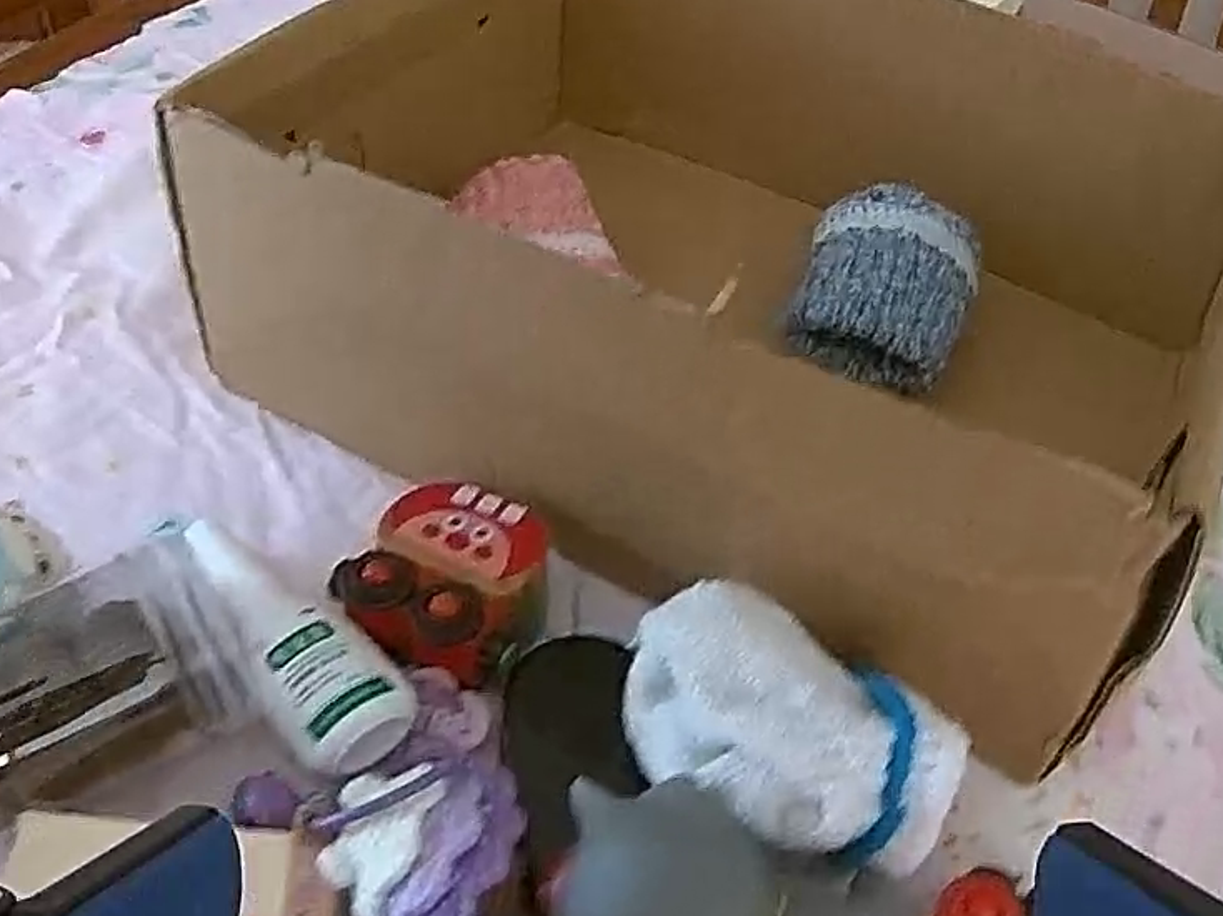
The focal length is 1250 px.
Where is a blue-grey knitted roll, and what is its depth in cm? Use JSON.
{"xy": [893, 272], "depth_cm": 39.4}
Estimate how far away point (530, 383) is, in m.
0.301
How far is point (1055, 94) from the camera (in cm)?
39.3
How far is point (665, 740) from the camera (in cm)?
26.9
